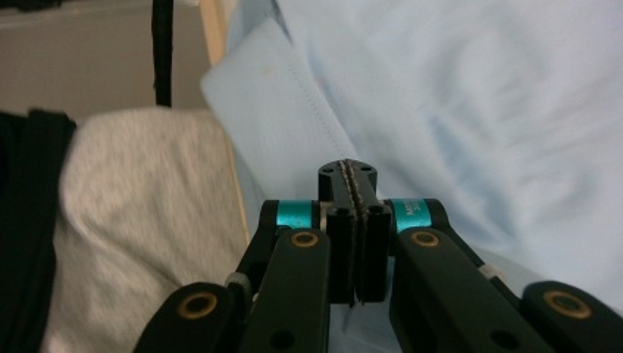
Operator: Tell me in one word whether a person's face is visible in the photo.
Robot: No
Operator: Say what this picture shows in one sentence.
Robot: A black robotic gripper with teal bands is held closed over light blue fabric, with grey and black fabric to the left.
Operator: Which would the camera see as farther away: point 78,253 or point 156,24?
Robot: point 156,24
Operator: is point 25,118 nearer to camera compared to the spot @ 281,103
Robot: no
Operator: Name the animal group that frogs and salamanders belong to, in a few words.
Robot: They are amphibians.
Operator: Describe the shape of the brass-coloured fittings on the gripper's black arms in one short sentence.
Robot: They are round and ring-shaped.
